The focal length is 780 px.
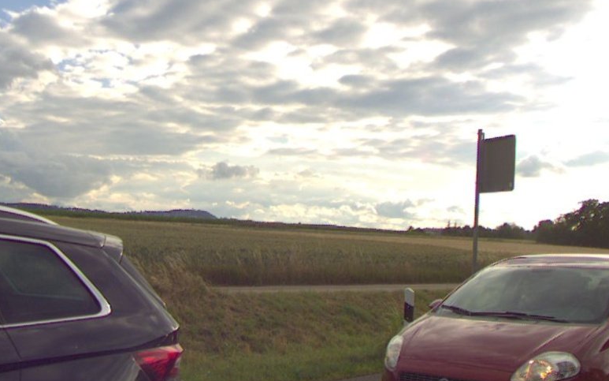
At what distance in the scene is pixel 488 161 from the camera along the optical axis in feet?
53.1

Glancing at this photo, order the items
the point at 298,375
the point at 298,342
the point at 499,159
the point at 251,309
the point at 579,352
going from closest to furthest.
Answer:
the point at 579,352 → the point at 298,375 → the point at 298,342 → the point at 251,309 → the point at 499,159

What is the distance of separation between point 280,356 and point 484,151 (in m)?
6.65

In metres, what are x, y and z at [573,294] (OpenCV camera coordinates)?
(2.55, 1.00, 8.39)

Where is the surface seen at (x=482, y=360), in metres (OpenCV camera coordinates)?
(1.22, 1.17, 5.90)

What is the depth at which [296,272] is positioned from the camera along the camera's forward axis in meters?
22.4

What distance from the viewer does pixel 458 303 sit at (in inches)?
280

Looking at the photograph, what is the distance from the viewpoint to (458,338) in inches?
245

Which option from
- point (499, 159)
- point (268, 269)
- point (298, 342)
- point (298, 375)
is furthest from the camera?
point (268, 269)

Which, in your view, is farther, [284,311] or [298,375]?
[284,311]

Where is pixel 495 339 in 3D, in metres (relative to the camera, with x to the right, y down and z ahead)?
(1.35, 1.06, 6.12)

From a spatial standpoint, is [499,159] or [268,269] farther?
[268,269]

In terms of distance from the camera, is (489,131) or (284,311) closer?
(284,311)

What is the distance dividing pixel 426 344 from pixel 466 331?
0.99 ft

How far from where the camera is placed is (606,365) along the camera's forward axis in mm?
5936

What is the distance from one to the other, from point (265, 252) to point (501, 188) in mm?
9345

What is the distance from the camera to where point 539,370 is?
19.7 feet

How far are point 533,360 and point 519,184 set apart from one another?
995 cm

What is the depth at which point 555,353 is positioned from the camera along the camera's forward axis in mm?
5917

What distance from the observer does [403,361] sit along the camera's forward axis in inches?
245

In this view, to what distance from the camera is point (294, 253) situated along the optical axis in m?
24.9

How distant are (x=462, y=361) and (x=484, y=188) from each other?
413 inches

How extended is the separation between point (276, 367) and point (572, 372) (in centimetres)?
432
